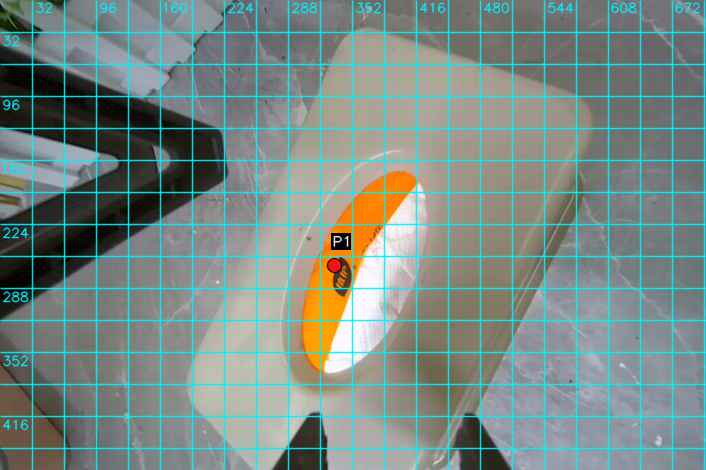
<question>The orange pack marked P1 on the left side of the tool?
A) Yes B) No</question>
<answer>A</answer>
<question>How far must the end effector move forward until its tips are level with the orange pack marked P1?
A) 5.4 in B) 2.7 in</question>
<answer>B</answer>
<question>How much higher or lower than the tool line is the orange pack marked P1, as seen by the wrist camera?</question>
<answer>0.3 in up.</answer>
